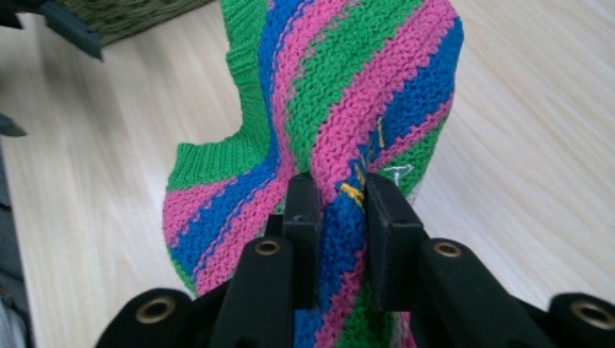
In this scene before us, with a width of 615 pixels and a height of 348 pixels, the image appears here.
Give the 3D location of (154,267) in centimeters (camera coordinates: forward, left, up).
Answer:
(23.1, 11.2, -6.9)

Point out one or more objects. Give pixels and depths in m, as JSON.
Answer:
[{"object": "striped knit", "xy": [341, 138], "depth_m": 0.091}]

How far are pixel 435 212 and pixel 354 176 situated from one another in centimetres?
16.2

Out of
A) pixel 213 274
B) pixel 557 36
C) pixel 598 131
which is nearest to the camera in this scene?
pixel 213 274

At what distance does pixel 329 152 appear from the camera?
9.0 cm

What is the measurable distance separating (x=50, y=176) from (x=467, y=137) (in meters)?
0.345

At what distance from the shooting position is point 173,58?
298 mm

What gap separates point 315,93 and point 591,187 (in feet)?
0.788

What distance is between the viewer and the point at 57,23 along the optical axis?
21.9 centimetres

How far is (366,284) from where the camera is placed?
8.4 centimetres

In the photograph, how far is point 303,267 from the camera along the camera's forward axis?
7.2 cm

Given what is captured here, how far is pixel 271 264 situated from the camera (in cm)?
6.0

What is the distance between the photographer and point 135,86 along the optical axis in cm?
29.1

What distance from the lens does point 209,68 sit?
0.953 ft

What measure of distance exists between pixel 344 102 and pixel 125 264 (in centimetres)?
22.1

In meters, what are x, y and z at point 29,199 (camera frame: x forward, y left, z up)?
(0.259, 0.230, -0.021)

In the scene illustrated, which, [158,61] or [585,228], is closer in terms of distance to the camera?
[585,228]
